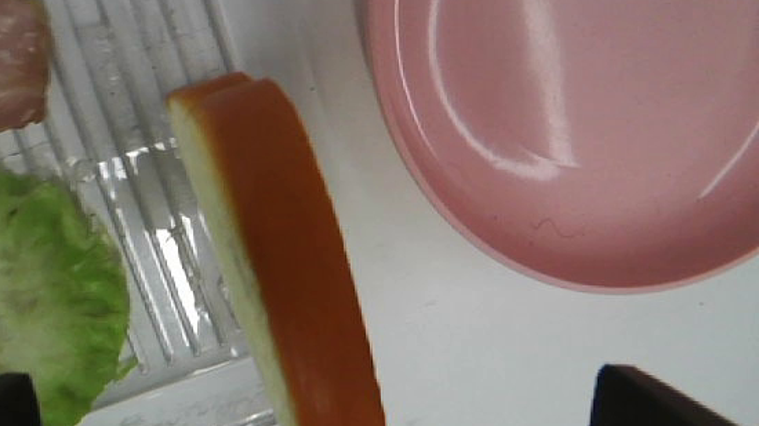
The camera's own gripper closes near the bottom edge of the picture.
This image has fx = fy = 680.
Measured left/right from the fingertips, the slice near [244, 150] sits 0.014 metres to the left.
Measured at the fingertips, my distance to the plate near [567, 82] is 0.206 metres.
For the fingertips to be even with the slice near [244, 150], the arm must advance 0.035 metres.
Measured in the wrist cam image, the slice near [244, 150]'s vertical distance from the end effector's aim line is 0.040 metres up.
